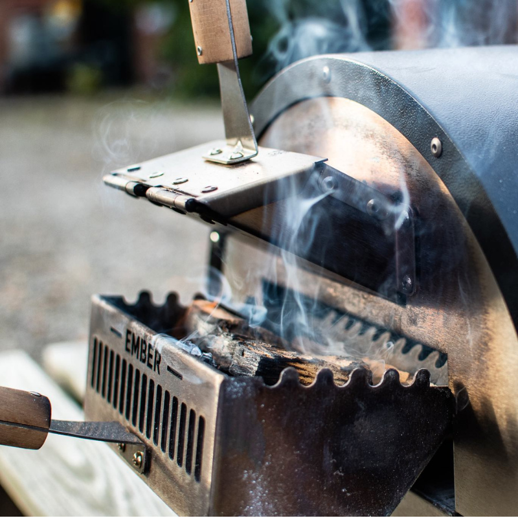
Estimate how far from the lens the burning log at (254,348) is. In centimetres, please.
60.2 centimetres

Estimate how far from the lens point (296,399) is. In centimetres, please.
54.2 centimetres

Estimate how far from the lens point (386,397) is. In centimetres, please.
56.3 centimetres

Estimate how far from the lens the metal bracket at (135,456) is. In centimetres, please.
61.6 centimetres

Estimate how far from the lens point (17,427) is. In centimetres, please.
56.4 centimetres

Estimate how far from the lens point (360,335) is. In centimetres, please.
66.0 centimetres

